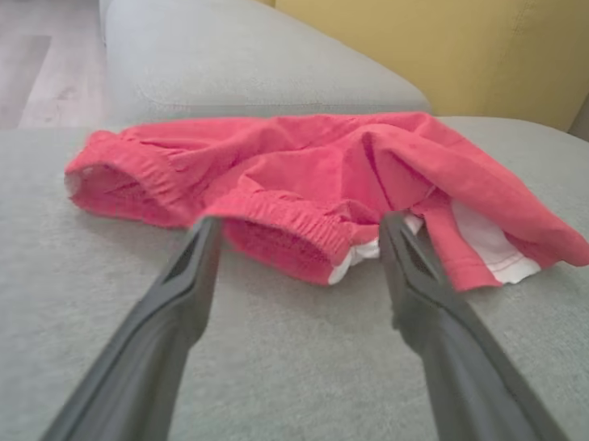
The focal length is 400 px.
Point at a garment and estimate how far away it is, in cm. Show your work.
Position in the image: (301, 177)
Endpoints: (67, 187), (542, 204)
Size in the image = √((542 - 67)² + (204 - 187)²) = 475 px
Actual size ≈ 28.3 cm
Distance = focal length · actual size / size in the image = 400 · 28.3 / 475 = 23.8 cm
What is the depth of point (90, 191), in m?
0.23
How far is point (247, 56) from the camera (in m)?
0.69
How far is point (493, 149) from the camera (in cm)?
43.5
